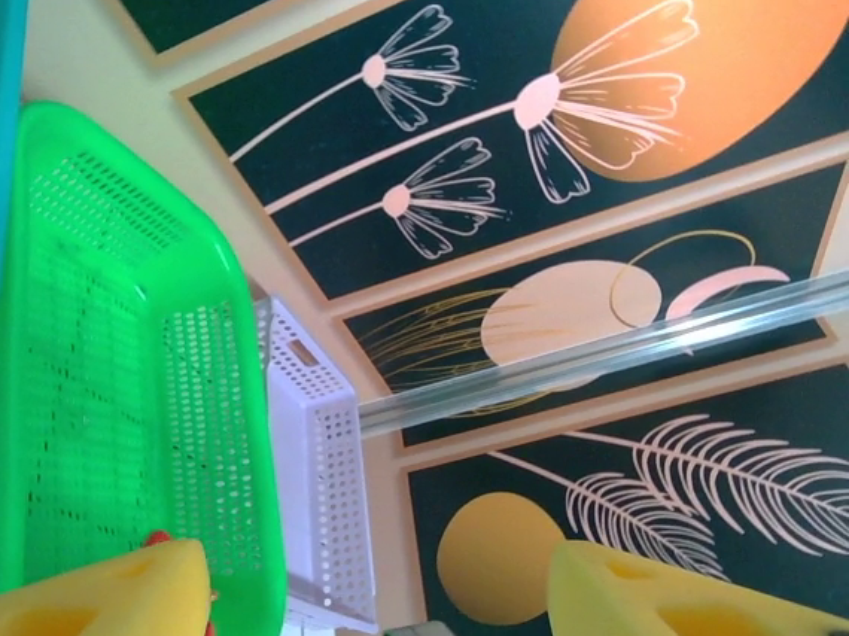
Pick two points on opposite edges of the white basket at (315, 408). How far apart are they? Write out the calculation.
Real size: about 34.2 cm
Opposite edges: (306, 332), (333, 628)
Size in the image = sqrt((333 - 306)^2 + (628 - 332)^2) = 297 px
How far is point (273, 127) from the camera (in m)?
0.560
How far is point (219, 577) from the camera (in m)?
0.478
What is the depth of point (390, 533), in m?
0.873
